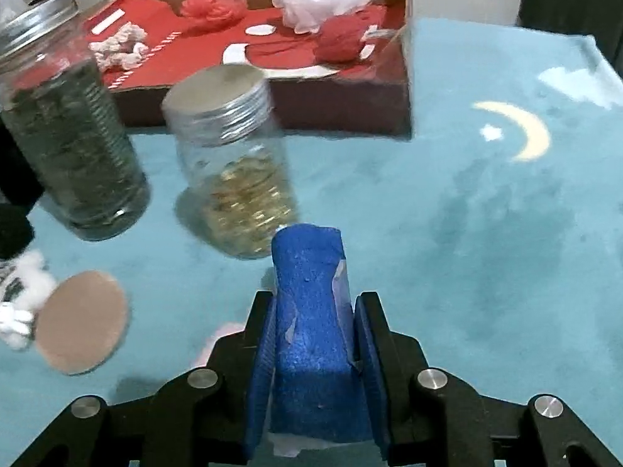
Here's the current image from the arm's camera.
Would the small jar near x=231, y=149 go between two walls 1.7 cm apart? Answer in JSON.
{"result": false}
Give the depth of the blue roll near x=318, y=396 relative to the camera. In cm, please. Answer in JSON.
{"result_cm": 9.3}
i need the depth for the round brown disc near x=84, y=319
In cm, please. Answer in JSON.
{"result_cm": 14.8}
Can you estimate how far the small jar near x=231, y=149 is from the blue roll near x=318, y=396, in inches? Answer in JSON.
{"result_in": 3.5}
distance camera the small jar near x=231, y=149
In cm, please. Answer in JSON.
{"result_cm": 13.7}
